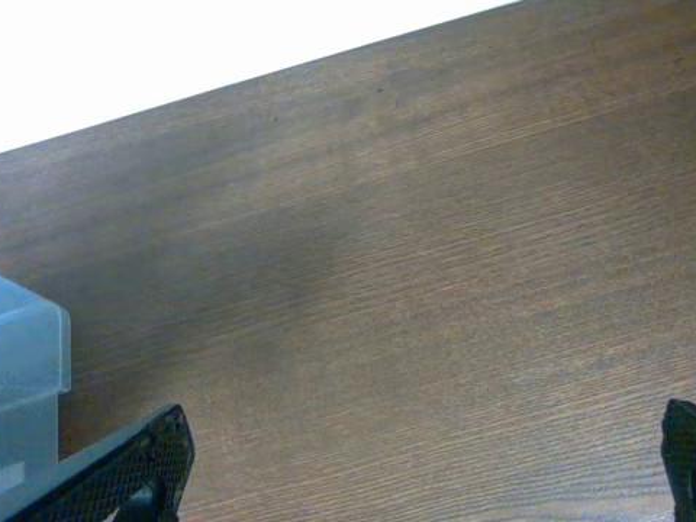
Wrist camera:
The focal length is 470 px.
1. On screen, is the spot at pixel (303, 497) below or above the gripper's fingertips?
Below.
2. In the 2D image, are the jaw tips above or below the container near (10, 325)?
Below.
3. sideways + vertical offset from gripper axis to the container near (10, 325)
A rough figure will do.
32 cm to the left; 13 cm down.
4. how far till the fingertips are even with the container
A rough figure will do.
23 cm.
